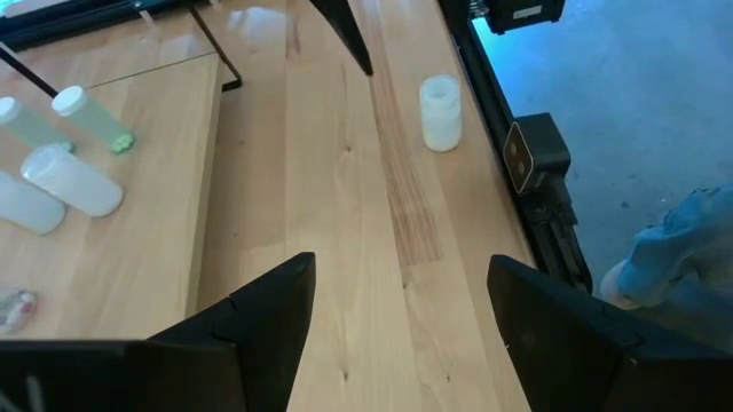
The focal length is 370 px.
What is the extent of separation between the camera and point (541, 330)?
0.260ft

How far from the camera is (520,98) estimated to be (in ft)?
4.49

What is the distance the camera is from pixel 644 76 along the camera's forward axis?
1318mm

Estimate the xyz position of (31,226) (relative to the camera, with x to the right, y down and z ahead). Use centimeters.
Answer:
(-28.3, 1.4, 30.6)

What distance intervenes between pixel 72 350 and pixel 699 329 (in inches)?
46.68

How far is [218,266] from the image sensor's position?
1.051ft

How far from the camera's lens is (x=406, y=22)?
1.432 feet

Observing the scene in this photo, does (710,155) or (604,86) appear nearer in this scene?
(710,155)

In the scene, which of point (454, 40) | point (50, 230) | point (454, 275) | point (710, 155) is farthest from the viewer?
point (710, 155)

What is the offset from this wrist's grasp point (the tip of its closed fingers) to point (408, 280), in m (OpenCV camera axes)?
(0.019, 0.035, 0.172)

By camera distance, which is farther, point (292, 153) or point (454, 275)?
point (292, 153)

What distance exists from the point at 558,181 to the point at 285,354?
23.0 cm

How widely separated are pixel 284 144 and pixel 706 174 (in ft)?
4.31

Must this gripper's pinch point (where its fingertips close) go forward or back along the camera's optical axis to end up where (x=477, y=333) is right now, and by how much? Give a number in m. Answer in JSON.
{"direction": "forward", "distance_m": 0.144}

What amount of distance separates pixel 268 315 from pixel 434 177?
26.7cm

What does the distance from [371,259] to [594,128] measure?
126.1 centimetres

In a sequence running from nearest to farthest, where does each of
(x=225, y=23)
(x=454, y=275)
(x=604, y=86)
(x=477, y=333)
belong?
1. (x=477, y=333)
2. (x=454, y=275)
3. (x=225, y=23)
4. (x=604, y=86)

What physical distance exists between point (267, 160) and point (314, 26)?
0.21 meters

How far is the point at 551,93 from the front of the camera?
1.36 meters

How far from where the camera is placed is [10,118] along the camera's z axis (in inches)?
12.37

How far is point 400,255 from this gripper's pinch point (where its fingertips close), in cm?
18.4

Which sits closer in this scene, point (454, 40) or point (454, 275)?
point (454, 275)

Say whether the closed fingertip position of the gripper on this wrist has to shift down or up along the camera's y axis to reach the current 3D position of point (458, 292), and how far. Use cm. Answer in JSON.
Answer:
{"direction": "down", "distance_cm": 4.1}

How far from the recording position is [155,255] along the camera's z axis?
0.931 feet

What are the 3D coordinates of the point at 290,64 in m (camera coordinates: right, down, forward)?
(-0.095, -0.172, 0.438)

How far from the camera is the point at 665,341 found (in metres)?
0.06

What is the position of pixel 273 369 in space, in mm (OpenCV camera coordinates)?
(-19, 31, 73)
